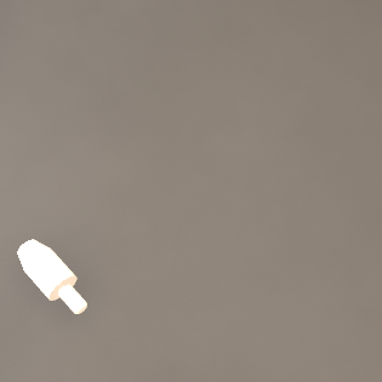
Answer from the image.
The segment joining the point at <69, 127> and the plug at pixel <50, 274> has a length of 7.0 cm.
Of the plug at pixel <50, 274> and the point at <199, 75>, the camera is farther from the point at <199, 75>.
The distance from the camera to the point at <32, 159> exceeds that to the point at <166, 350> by 3.5 cm.
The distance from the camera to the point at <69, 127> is 23.4 cm.
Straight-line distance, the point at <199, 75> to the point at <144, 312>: 11.1 cm.
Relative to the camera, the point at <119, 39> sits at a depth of 25.6 cm.
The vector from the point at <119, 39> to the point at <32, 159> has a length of 7.3 cm.
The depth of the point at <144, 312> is 19.8 cm.
